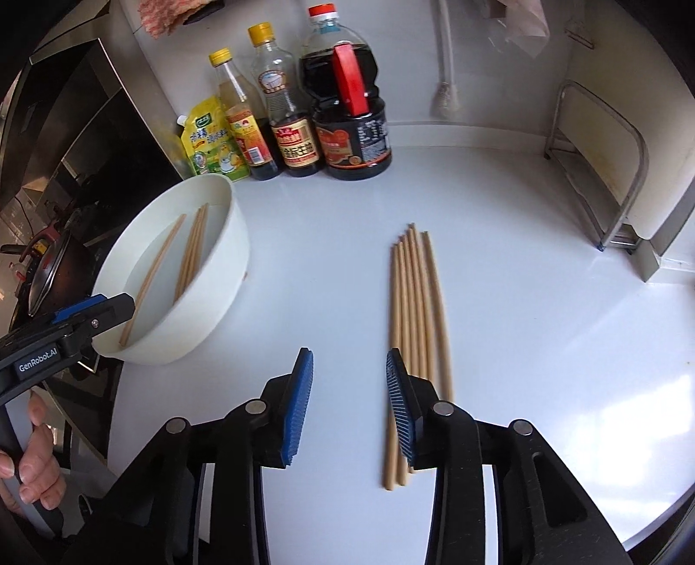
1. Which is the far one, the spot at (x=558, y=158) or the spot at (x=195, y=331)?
spot at (x=558, y=158)
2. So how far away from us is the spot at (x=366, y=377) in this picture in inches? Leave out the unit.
8.8
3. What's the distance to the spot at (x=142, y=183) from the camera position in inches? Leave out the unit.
15.5
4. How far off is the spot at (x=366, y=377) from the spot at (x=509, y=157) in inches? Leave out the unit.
16.1
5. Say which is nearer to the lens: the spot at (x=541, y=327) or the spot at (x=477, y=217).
spot at (x=541, y=327)
